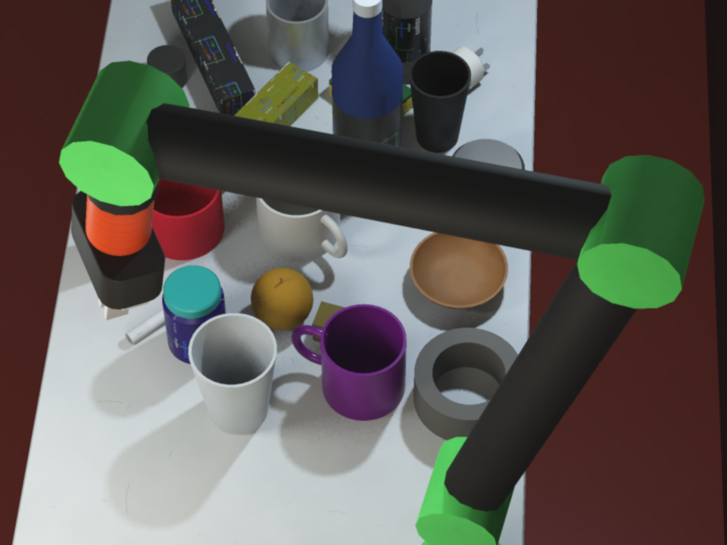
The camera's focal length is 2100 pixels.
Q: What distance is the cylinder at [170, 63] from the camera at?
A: The cylinder at [170, 63] sits about 243 cm away.
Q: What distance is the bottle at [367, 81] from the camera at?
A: That's 220 cm.
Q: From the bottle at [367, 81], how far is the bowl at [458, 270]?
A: 24 cm or so.
